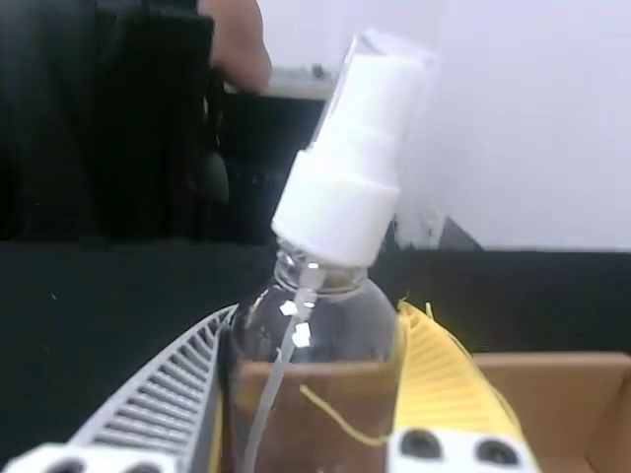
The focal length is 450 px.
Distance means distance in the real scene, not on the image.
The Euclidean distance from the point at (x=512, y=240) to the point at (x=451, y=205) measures 26.2 cm.
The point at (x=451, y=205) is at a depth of 122.1 cm.
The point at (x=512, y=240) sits 98.2 cm from the camera.
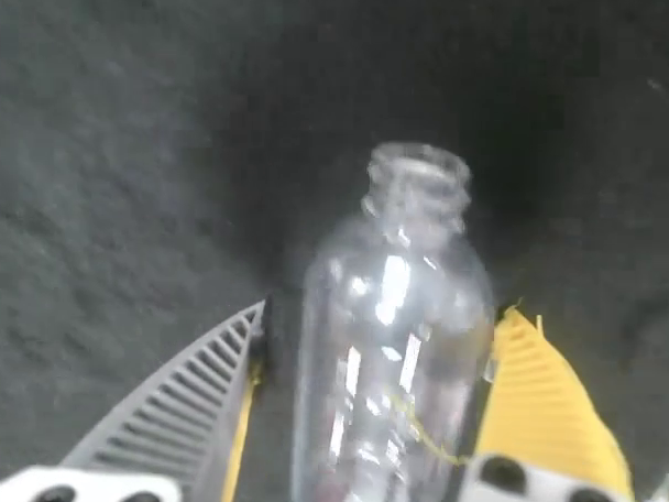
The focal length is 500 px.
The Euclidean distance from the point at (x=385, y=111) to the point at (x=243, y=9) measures 3.9 cm.
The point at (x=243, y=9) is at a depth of 10.5 cm.
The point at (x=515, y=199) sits 13.6 cm from the camera.
